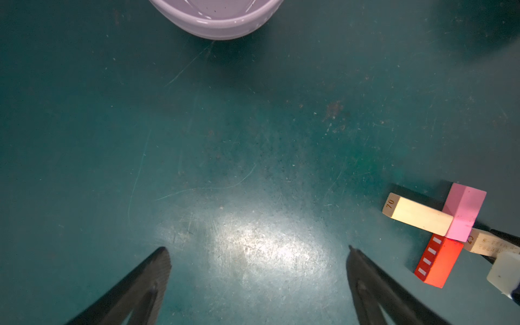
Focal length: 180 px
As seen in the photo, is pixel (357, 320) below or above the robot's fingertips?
below

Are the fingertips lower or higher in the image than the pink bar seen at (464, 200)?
lower

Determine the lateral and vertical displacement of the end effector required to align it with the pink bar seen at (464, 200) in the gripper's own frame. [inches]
9.0 inches right / 1.6 inches down

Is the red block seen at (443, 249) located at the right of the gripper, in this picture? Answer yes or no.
yes

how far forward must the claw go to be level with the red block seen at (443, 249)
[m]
approximately 0.078 metres

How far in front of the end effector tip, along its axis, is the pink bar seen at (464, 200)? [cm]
approximately 9.6 centimetres

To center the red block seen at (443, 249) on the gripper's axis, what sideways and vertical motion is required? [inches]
8.3 inches right / 3.6 inches down

